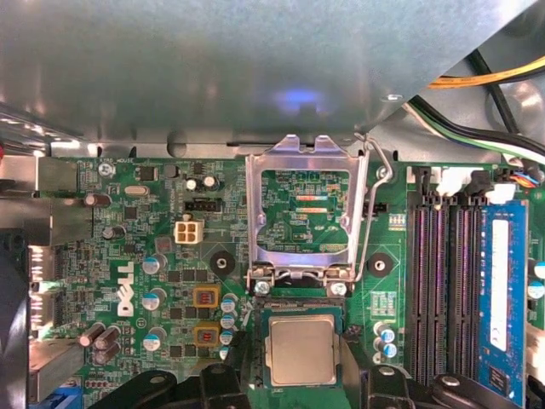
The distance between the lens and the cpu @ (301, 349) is 0.15 metres.
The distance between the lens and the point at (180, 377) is 0.16 metres.
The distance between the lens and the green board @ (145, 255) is 0.16 metres.
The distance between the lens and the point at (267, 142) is 0.16 metres.
